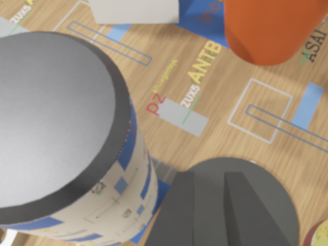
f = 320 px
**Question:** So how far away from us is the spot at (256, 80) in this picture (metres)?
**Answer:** 0.239 m

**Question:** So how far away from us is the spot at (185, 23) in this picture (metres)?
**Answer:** 0.265 m

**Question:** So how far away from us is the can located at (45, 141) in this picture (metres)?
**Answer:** 0.094 m

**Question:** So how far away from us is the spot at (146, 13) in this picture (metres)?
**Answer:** 0.256 m

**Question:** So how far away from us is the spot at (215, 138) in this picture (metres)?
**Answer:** 0.221 m

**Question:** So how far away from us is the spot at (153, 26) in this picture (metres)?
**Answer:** 0.266 m

